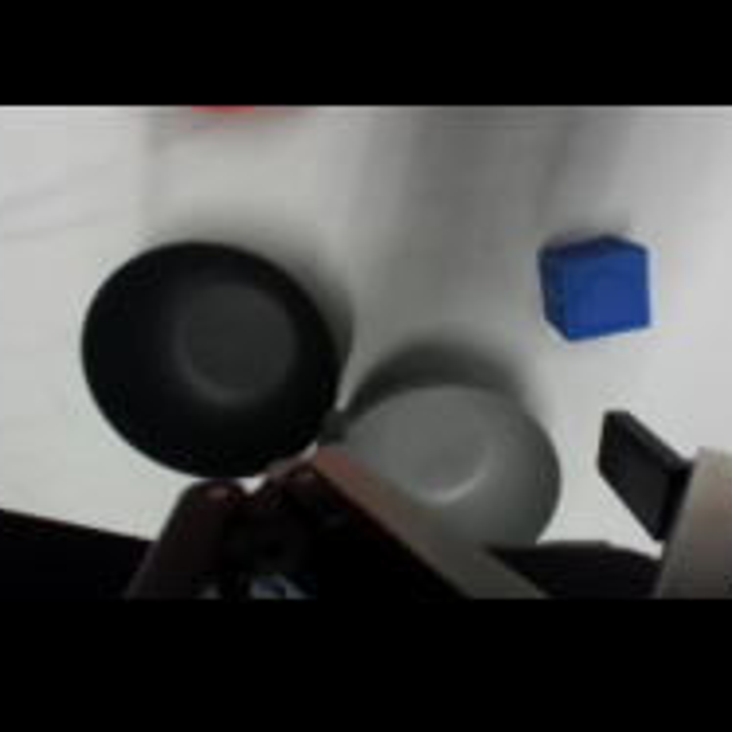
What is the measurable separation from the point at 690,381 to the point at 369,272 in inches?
10.80

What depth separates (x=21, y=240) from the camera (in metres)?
0.354

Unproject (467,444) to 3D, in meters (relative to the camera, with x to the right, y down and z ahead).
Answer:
(0.086, 0.066, 0.396)

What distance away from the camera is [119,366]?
345 millimetres

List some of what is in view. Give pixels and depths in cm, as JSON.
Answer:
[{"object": "blue cube", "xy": [593, 287], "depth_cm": 29.9}]

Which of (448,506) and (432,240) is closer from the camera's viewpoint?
(432,240)

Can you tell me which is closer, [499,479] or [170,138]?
[170,138]

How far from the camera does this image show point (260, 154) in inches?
12.88

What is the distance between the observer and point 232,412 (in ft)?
1.267

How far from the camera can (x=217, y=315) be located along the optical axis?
36.5 cm

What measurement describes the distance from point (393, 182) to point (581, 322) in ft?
0.528

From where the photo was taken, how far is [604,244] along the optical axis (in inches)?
12.44

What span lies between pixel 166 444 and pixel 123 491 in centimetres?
10.6

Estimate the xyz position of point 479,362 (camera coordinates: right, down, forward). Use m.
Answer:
(0.091, -0.003, 0.376)

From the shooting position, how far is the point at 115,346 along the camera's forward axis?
33.9 cm

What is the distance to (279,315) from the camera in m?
0.363

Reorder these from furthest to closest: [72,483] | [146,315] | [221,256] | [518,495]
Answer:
[72,483] > [518,495] > [146,315] > [221,256]

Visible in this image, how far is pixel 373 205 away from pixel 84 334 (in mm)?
213
